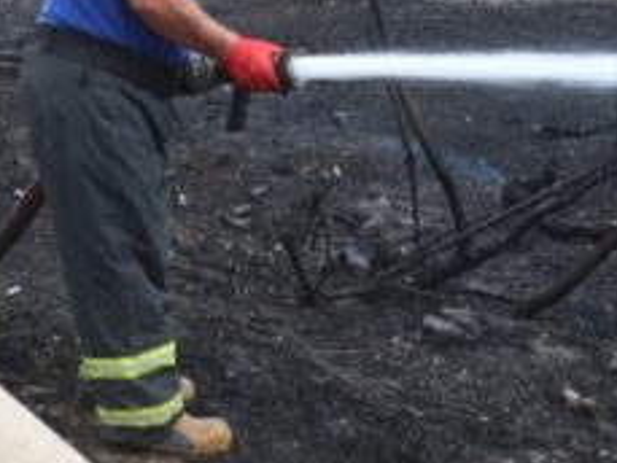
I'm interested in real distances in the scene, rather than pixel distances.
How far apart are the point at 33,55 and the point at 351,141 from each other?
3.50 metres

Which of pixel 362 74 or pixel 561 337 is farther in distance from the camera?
pixel 561 337

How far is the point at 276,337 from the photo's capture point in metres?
4.87

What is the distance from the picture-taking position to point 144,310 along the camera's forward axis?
3933 mm

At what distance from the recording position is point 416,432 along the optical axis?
13.9ft

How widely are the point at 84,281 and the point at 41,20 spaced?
642 millimetres

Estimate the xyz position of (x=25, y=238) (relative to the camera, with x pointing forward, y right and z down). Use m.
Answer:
(5.57, -0.97, 0.02)

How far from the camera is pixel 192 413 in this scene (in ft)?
13.9

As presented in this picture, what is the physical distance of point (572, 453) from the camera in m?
4.30

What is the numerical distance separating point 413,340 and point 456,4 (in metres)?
5.10

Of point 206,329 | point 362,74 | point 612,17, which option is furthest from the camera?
point 612,17

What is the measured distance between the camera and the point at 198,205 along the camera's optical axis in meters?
6.52

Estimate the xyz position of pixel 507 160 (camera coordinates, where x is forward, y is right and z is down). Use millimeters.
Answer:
(7069, 845, -303)

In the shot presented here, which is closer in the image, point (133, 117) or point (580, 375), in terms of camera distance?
point (133, 117)

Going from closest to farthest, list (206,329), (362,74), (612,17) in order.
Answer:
(362,74) → (206,329) → (612,17)

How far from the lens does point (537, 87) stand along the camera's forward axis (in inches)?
317

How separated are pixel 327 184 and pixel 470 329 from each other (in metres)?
1.64

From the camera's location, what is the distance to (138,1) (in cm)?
367

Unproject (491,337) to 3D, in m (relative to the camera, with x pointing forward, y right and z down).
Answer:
(5.13, 0.57, 0.33)

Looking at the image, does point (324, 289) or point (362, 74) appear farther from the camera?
point (324, 289)

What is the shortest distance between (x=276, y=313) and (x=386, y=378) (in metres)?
0.66

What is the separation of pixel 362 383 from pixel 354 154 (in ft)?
8.68

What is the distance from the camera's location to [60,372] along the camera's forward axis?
4.35 m
